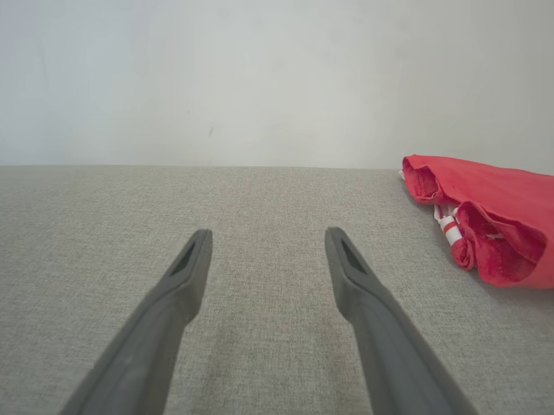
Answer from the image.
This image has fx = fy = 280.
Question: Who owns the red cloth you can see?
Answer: I can't tell from the photo who owns the red cloth.

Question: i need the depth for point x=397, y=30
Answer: Estimated at 41.8cm.

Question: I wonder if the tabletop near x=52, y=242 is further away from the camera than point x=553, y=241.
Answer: yes

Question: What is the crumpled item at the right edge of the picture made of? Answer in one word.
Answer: Fabric

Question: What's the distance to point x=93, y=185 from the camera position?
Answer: Approximately 30.1cm.

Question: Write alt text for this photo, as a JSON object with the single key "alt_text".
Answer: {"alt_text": "A crumpled red cloth on a grey surface in front of a plain pale wall, with two dark gripper fingers in the foreground."}

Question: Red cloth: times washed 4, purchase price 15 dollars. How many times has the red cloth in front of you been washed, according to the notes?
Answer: 4 times

